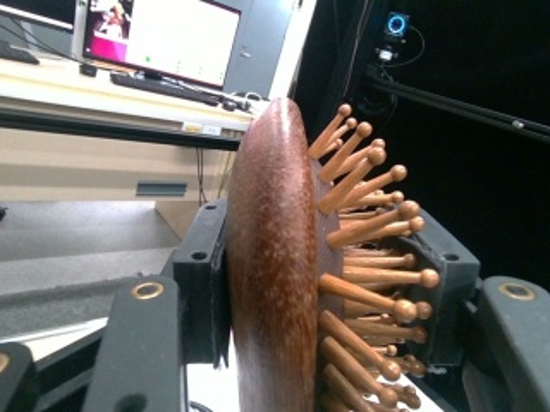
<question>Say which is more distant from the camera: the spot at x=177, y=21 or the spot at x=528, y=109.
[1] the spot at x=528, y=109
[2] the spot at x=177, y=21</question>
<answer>2</answer>
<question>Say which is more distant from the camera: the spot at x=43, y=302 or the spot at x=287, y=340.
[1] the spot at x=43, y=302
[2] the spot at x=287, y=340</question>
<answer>1</answer>
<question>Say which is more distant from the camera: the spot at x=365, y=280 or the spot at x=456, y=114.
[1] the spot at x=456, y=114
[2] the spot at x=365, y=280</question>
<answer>1</answer>
